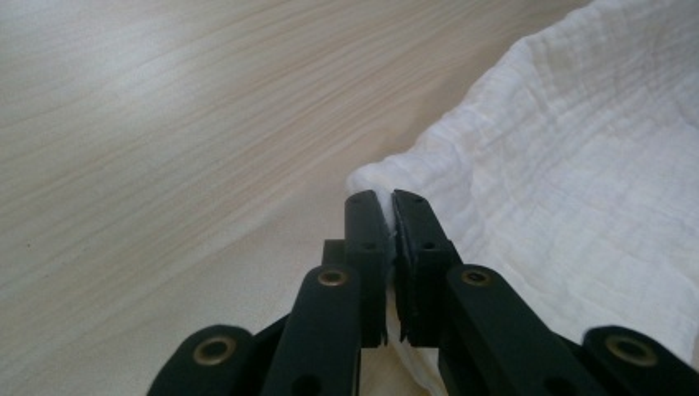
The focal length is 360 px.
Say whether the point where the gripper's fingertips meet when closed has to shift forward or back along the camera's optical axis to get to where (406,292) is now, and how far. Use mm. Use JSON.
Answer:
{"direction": "back", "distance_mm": 32}

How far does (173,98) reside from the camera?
170mm

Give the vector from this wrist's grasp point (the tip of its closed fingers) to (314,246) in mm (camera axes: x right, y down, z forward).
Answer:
(-24, 11, 27)

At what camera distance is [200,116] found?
0.17 m

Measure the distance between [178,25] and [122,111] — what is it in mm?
69

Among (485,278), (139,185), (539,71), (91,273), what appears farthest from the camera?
(539,71)

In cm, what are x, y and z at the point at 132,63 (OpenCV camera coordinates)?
(-10.8, -6.7, 17.7)

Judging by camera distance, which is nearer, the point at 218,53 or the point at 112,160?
the point at 112,160

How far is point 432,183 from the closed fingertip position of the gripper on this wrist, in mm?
25

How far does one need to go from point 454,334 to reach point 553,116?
0.16 m

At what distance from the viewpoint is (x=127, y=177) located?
14.3 cm

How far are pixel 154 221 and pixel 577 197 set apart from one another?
186 mm

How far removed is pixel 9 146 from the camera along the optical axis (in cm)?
14.1

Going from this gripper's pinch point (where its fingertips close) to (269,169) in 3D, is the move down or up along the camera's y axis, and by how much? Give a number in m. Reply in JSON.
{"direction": "up", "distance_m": 0.020}

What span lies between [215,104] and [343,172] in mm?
71

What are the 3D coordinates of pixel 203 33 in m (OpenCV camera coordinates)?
(-0.081, -0.092, 0.198)

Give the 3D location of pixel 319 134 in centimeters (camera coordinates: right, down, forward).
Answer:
(-1.5, -3.1, 17.3)

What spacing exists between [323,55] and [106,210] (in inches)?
5.40

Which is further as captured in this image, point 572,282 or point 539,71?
point 539,71

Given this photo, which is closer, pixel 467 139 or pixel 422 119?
pixel 467 139

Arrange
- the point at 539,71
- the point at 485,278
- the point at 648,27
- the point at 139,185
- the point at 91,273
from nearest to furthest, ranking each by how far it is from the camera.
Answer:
1. the point at 485,278
2. the point at 91,273
3. the point at 139,185
4. the point at 539,71
5. the point at 648,27

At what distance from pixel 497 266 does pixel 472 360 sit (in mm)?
81

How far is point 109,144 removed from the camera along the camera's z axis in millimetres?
150

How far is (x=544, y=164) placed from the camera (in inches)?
6.79

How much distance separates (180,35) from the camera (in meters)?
0.19

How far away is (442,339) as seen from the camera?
2.93 inches

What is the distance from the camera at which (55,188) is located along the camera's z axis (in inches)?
5.33
